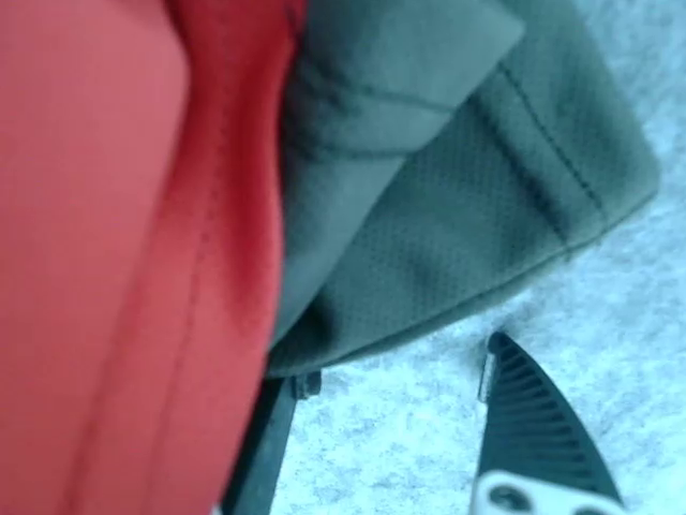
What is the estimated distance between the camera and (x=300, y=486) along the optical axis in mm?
175

